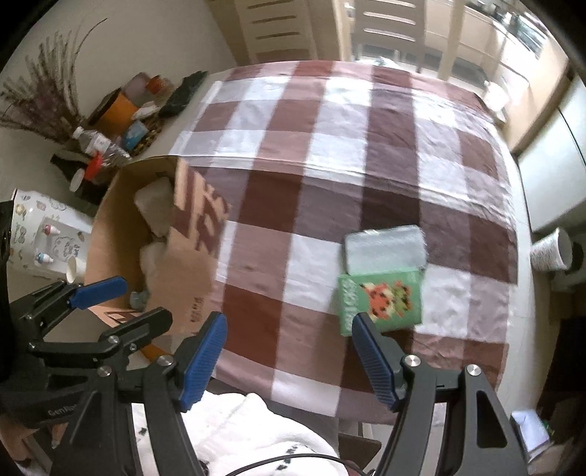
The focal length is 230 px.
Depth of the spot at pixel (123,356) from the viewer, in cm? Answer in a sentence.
The spot at pixel (123,356) lies at roughly 8.3 cm from the camera.
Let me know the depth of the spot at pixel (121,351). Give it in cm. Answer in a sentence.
The camera sees the spot at pixel (121,351) at a depth of 8.4 cm.
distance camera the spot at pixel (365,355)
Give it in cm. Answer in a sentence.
From the viewpoint of this photo, the spot at pixel (365,355) is 9.4 cm away.
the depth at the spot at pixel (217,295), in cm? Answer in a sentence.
In camera coordinates, the spot at pixel (217,295) has a depth of 36.2 cm.
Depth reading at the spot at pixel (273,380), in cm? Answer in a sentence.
The depth at the spot at pixel (273,380) is 30.3 cm.
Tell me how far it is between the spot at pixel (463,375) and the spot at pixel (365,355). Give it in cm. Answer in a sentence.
Measured point to point, the spot at pixel (463,375) and the spot at pixel (365,355) are 4.9 cm apart.
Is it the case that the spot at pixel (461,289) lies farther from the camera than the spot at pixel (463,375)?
Yep
